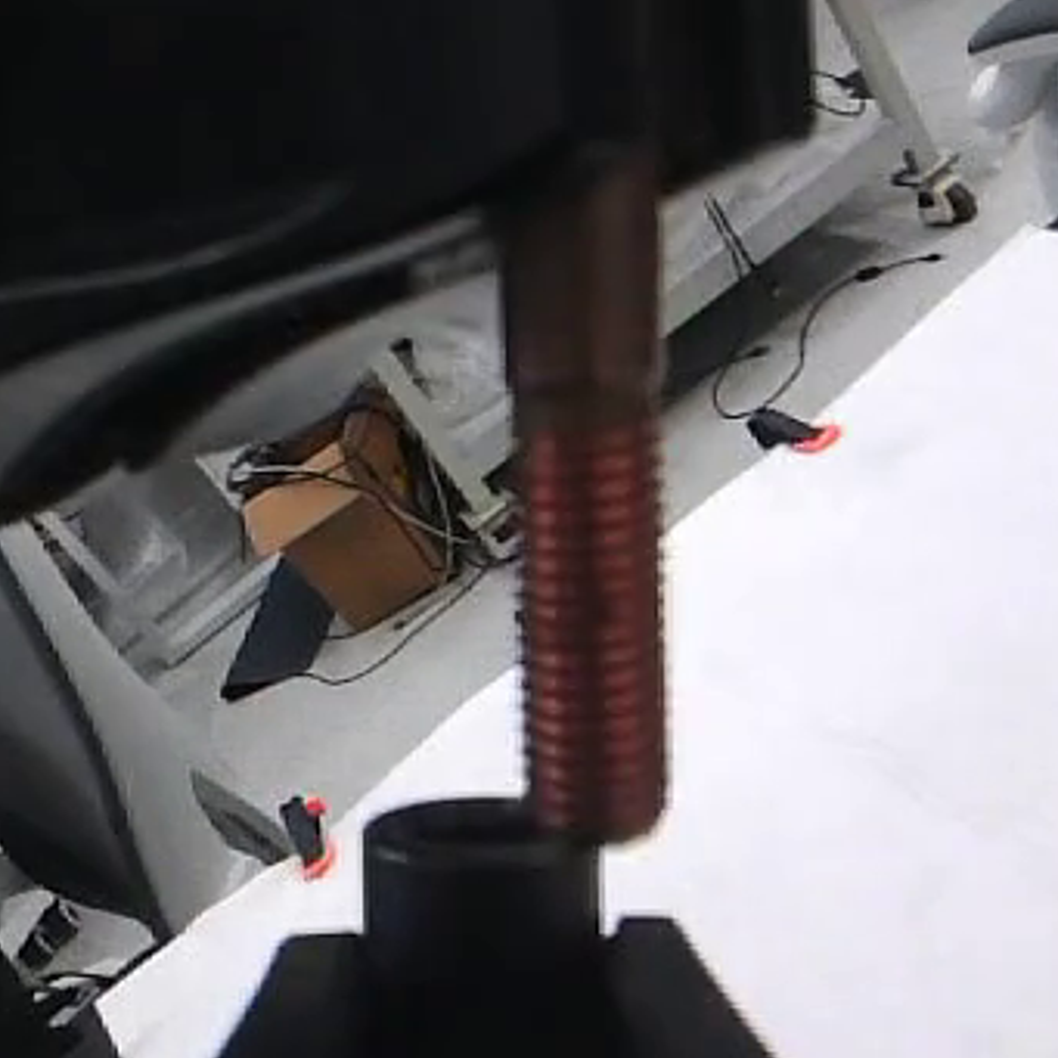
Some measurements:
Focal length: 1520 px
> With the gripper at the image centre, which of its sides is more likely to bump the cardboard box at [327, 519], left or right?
Left
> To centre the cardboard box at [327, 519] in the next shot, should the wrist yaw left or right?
Left
